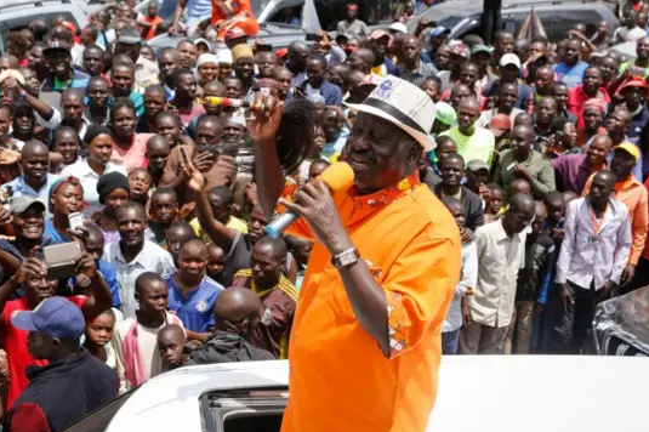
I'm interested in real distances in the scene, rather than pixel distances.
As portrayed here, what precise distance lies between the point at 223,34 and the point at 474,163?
4906 millimetres

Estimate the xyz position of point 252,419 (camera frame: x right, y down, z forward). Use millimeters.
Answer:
(-230, 652, 3206)

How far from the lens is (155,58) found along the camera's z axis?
12345 millimetres

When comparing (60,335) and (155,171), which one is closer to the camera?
(60,335)

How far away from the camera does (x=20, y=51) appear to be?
37.8ft

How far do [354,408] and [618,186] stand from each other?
211 inches

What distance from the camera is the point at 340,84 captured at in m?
10.2

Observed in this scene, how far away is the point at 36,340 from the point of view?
437cm

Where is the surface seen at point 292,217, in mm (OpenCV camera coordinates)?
(-82, 5, 2588)

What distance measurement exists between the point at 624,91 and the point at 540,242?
3.25m

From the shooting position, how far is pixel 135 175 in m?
6.92

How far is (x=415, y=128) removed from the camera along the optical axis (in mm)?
2819

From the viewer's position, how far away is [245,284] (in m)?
5.90

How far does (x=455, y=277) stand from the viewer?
2831mm

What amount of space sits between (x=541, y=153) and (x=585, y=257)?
4.19 feet

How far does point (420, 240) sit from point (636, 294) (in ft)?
10.9

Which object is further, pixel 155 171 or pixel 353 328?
pixel 155 171

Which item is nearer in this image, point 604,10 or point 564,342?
point 564,342

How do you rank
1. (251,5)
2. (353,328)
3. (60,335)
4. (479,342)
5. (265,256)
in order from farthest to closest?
(251,5), (479,342), (265,256), (60,335), (353,328)

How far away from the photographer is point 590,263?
736 centimetres

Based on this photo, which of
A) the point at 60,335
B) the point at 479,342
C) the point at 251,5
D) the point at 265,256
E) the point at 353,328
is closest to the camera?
the point at 353,328

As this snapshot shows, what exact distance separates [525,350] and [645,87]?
3.62m

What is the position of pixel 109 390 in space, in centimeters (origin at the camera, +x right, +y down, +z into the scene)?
(-94, 76, 439)
